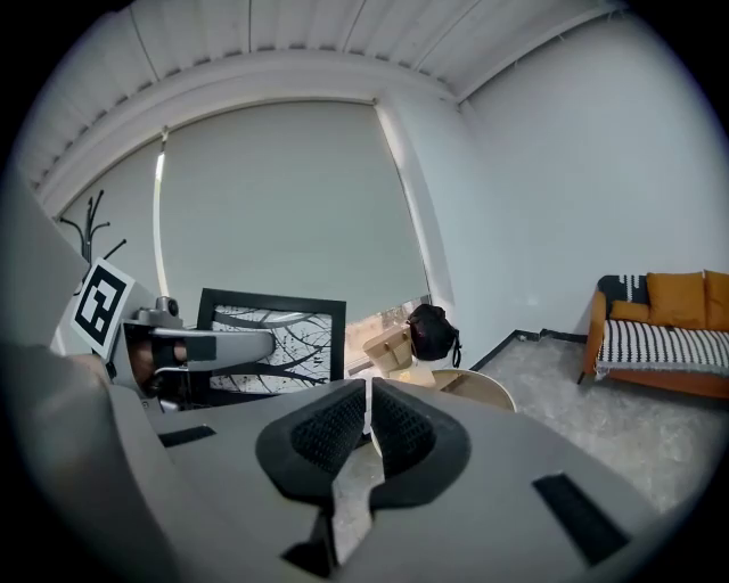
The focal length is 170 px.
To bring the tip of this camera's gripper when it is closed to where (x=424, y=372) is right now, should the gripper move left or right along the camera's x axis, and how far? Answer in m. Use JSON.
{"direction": "right", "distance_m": 0.313}

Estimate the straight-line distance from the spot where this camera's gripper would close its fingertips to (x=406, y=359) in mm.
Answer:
1129

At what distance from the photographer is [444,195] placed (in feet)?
3.806

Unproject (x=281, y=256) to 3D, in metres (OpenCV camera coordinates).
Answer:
(-0.538, -0.219, 1.004)

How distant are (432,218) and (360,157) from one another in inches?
29.24

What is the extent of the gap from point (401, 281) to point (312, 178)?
0.993m

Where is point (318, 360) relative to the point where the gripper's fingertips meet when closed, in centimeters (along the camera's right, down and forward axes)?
(-4.7, 2.2, 7.2)

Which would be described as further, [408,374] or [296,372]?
[408,374]

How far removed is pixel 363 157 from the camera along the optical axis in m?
1.176

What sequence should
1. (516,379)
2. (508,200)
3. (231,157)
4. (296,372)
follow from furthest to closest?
1. (508,200)
2. (516,379)
3. (231,157)
4. (296,372)

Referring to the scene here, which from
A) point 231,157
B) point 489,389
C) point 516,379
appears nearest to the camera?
point 489,389

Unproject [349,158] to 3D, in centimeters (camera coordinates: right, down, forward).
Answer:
(-14.6, -102.4, 113.5)

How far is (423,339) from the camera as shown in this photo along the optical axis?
1.078m

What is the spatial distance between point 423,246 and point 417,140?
86.7cm

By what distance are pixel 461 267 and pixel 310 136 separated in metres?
1.547

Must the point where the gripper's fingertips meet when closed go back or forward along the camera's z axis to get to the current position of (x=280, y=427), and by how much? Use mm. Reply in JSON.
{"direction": "back", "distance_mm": 55}

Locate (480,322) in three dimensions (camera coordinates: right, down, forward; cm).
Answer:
(95.9, 26.6, 132.1)

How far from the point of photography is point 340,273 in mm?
1132

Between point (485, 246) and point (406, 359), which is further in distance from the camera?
point (485, 246)

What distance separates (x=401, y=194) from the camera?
1.293 m

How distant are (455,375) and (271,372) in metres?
1.041

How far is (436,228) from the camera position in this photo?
3.779 feet

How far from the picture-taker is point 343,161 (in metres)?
1.121

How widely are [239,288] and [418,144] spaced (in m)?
1.646

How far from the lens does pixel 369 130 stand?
46.78 inches

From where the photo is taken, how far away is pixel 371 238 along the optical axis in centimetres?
120.7

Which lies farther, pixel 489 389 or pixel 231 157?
pixel 231 157
